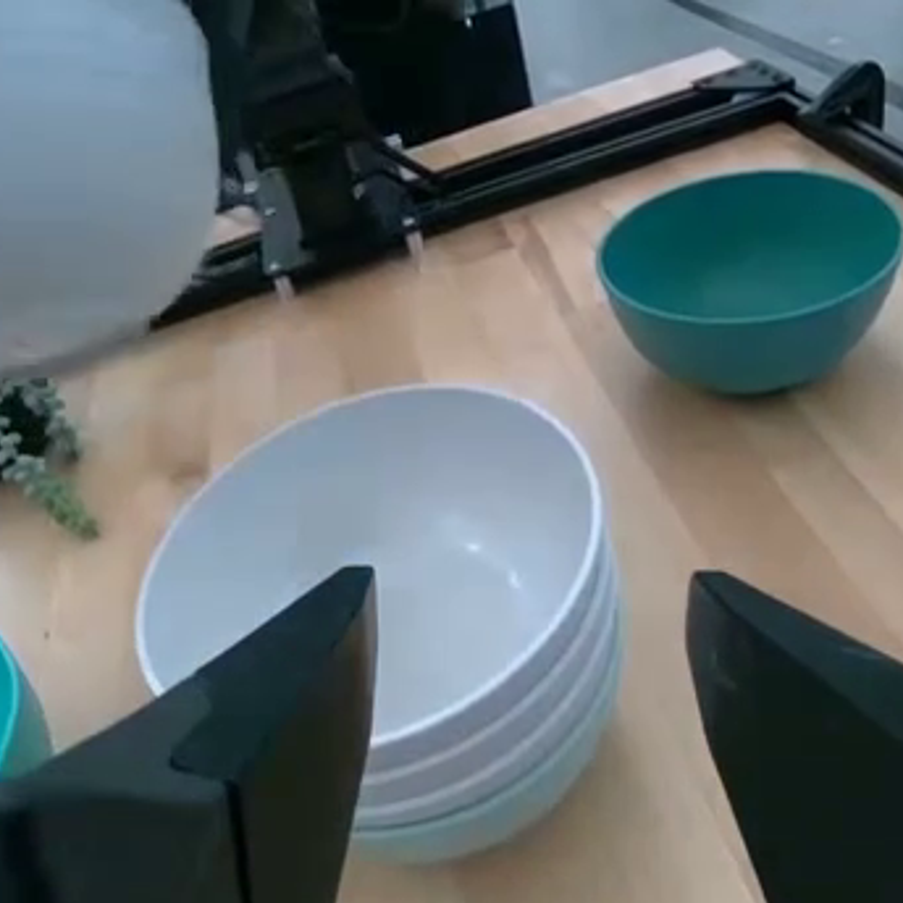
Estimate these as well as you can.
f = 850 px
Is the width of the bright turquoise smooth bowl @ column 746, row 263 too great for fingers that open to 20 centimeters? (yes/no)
no
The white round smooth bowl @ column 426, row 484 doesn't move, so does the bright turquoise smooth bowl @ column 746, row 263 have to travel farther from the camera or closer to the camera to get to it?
closer
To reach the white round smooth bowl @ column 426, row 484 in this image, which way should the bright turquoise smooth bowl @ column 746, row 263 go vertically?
down
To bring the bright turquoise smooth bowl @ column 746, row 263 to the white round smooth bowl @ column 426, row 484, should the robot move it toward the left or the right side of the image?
left
